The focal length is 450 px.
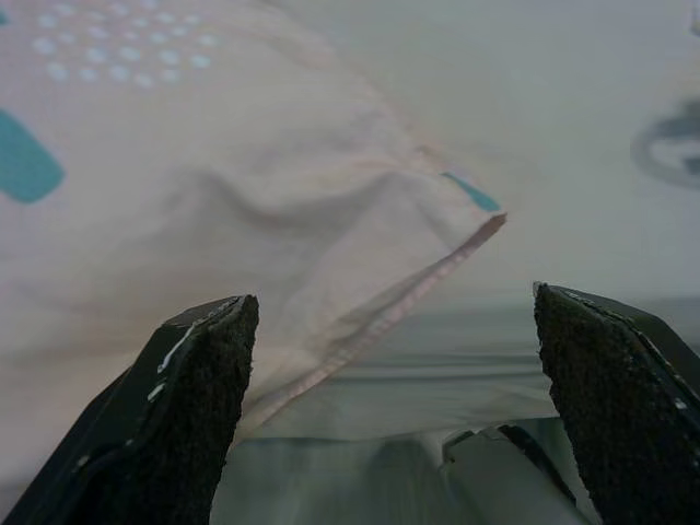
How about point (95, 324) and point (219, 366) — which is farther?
point (95, 324)

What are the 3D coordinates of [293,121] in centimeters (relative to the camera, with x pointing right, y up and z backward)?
(-2.5, 6.0, -19.0)

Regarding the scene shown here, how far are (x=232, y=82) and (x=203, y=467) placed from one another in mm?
159

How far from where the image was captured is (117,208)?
0.16 m

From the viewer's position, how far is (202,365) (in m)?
0.08

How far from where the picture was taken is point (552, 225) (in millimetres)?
286

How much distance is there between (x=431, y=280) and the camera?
0.681 feet

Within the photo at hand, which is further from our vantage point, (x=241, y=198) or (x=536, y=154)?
(x=536, y=154)

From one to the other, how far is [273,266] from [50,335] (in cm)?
8.5

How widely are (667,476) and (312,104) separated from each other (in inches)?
7.03

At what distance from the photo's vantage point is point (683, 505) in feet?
0.20

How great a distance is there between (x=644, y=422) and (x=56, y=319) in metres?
0.17

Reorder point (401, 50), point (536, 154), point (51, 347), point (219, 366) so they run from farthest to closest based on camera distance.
point (401, 50) → point (536, 154) → point (51, 347) → point (219, 366)

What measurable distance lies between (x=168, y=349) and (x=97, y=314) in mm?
108

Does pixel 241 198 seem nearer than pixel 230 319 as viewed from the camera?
No

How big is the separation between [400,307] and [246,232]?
3.13 inches

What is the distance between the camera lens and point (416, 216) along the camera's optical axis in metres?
0.20

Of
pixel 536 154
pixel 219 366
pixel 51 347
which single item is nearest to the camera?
pixel 219 366

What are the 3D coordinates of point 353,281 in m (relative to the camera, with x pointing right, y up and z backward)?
(0.001, -0.009, -0.207)

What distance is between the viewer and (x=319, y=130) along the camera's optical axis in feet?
0.64

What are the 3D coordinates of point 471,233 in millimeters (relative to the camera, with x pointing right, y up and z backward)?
(55, 13, -204)

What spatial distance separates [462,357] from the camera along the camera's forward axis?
0.959ft

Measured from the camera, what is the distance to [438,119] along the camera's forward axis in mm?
332
